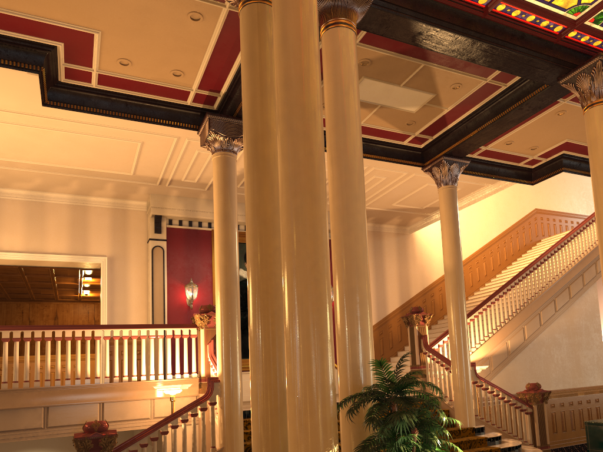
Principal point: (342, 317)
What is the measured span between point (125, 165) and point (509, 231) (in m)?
12.4

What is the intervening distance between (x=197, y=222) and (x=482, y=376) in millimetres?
7580

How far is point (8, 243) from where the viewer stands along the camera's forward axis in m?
10.7

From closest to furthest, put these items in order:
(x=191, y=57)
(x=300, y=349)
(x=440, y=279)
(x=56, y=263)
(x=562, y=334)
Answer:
(x=300, y=349)
(x=191, y=57)
(x=56, y=263)
(x=562, y=334)
(x=440, y=279)

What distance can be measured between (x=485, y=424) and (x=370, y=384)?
5473 millimetres

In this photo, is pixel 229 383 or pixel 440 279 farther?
pixel 440 279

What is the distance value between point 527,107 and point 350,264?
5.02 meters

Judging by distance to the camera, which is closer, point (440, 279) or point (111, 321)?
point (111, 321)

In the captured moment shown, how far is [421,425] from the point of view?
3.89 m

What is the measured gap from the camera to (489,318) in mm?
11405

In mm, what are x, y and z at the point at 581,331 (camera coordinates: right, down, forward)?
(6008, 363, 12821)

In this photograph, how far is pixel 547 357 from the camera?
12.2 m

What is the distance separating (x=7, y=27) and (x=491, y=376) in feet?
33.2

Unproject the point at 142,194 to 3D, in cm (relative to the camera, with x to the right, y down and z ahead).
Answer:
(-452, -276, 1150)

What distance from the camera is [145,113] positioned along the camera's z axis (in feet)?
24.8

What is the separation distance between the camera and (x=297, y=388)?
3.45 meters

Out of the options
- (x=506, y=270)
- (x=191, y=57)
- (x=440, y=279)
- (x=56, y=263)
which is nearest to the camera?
(x=191, y=57)

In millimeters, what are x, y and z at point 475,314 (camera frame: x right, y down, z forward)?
(2925, -57, 11202)

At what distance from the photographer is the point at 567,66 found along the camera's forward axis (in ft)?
22.7

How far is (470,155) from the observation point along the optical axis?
1021 centimetres

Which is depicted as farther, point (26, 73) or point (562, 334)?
point (562, 334)

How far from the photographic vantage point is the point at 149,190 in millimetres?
11317

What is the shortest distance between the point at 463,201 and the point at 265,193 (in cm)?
989
